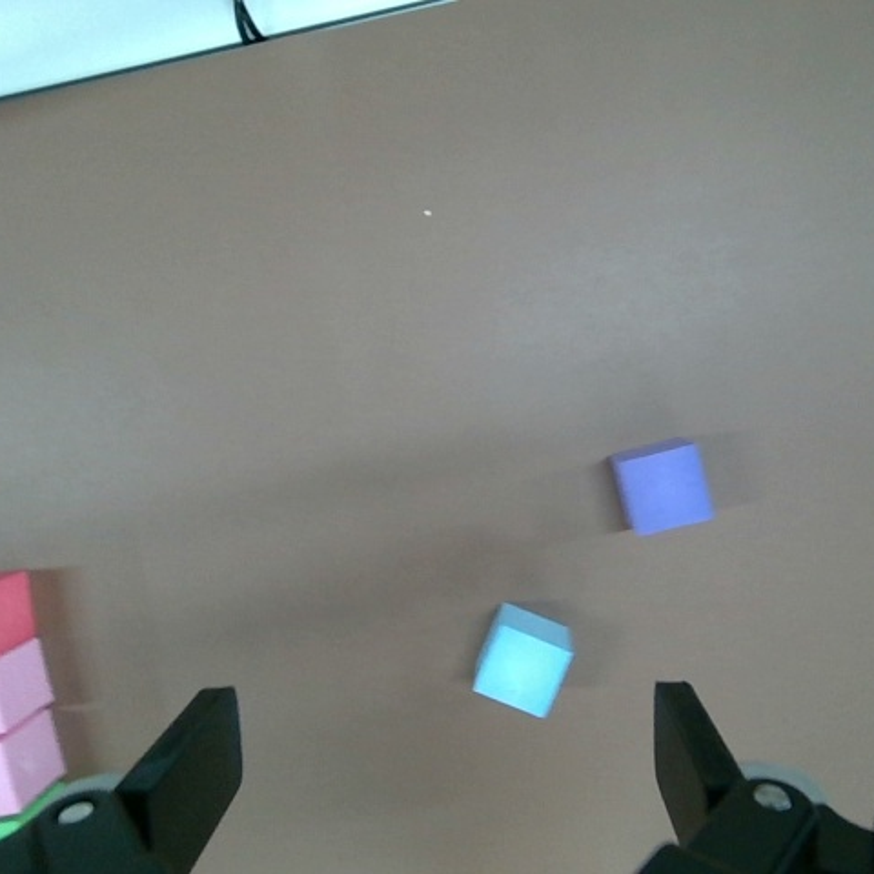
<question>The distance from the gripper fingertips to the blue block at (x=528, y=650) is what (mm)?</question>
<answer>~405 mm</answer>
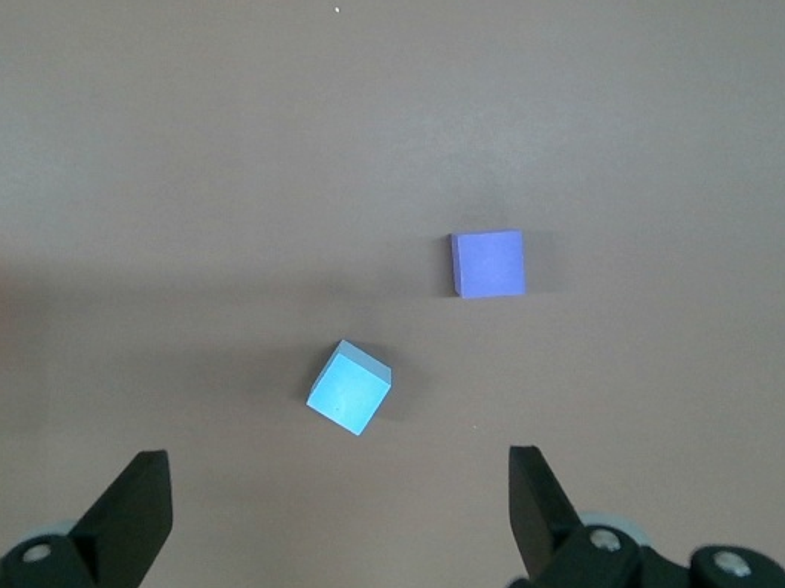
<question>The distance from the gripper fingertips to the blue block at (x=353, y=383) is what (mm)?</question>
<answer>~386 mm</answer>
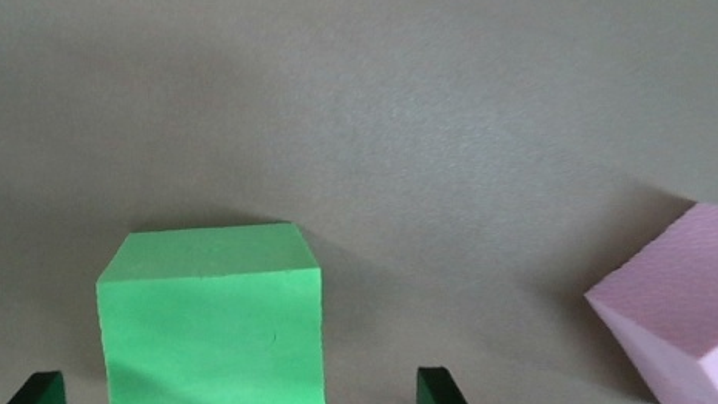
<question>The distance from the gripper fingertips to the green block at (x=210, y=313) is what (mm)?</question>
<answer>~20 mm</answer>
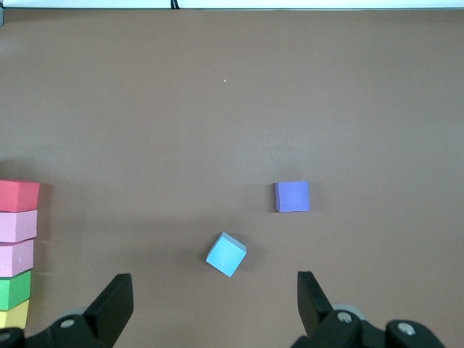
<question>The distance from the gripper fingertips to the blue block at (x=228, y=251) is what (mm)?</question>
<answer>~408 mm</answer>
